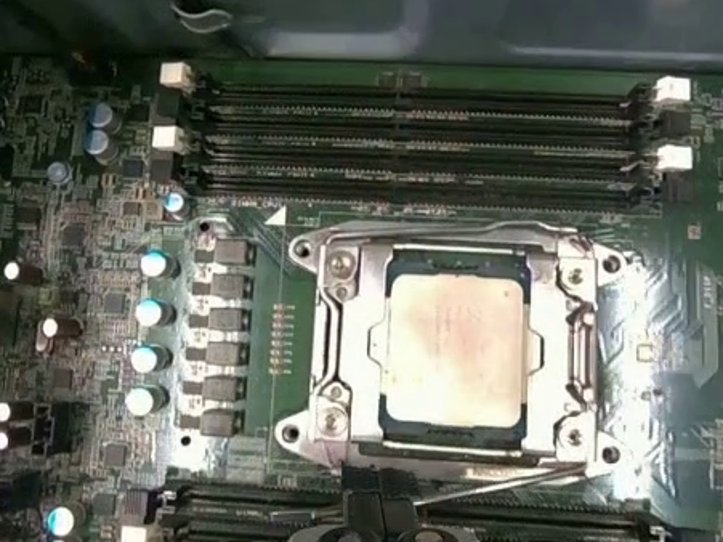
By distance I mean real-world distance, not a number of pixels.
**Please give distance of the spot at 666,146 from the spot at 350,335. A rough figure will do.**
~11 cm.

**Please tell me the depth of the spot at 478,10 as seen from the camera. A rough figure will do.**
~18 cm.

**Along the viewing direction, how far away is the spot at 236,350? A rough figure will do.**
~19 cm.

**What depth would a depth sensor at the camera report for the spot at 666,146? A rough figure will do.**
~18 cm.

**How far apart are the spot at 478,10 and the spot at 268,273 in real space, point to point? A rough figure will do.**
~10 cm.

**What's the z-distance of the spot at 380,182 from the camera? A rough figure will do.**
~20 cm.

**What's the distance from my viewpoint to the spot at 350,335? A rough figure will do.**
~19 cm.

